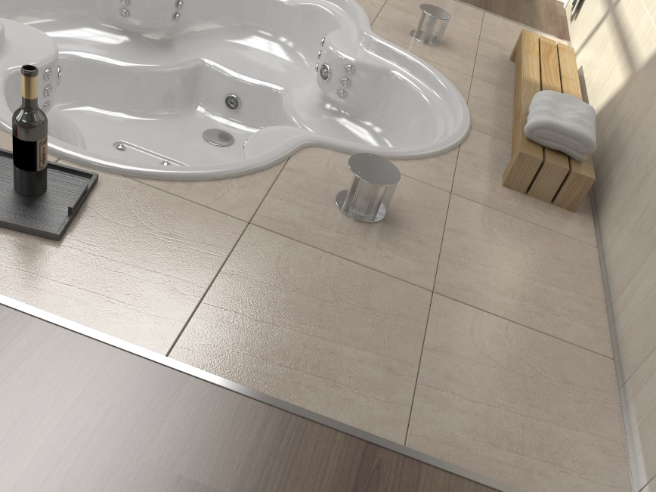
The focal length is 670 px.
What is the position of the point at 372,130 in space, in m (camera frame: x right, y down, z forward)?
(0.20, -0.52, 2.98)

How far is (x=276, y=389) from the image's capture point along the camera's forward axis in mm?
1335

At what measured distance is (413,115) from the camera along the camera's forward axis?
2.80 m

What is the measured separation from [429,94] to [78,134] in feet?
4.50

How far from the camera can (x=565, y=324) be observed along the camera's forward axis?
1737 mm

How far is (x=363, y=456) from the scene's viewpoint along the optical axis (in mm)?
1268

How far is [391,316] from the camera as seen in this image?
1586mm

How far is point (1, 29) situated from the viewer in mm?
2088

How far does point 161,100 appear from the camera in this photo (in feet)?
10.3

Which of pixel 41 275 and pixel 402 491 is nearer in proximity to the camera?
pixel 402 491

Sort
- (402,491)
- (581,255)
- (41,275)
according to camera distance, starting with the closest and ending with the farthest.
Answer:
(402,491) < (41,275) < (581,255)

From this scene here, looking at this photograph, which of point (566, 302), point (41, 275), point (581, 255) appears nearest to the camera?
point (41, 275)

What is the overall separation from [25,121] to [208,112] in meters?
1.89

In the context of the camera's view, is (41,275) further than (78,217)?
No

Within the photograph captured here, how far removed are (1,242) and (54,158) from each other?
34cm

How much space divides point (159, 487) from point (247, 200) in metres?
0.84

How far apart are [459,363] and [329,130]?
66.7 inches

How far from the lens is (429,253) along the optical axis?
5.96 ft

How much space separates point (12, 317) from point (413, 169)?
1271 millimetres

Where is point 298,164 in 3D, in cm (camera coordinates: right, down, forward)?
(-9, -24, 198)

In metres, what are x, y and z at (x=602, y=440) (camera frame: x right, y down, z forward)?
(0.60, 0.43, 1.46)

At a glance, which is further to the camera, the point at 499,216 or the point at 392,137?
the point at 392,137

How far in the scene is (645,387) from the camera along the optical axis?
1.51m
